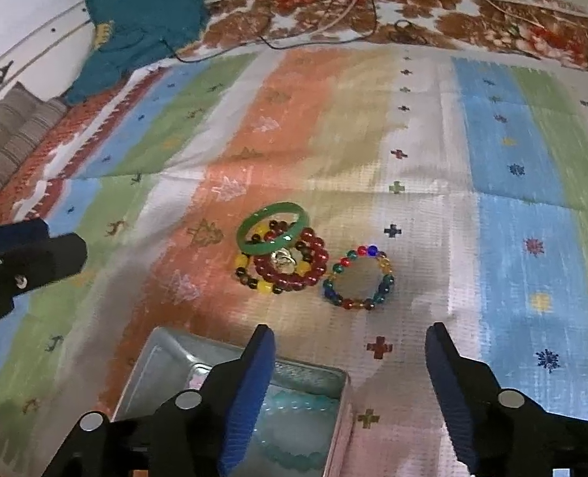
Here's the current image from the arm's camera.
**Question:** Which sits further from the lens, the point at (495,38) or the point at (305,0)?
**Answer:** the point at (305,0)

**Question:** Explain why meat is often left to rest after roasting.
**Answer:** Resting helps the meat hold on to its juices when it is cut.

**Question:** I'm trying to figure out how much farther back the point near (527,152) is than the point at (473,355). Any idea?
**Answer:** approximately 5 inches

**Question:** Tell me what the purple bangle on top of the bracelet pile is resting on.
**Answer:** The bangle is green, resting on beaded bracelets.

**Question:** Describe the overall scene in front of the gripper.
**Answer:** A pile of bracelets and a separate multicoloured beaded bracelet lie on a striped, patterned cloth. A grey open container with a teal item inside sits near the bottom, close to the black gripper fingers. Other fabrics and a thin cable can be seen towards the back.

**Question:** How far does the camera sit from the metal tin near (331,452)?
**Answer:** approximately 6 inches

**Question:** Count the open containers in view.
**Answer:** There is one open container.

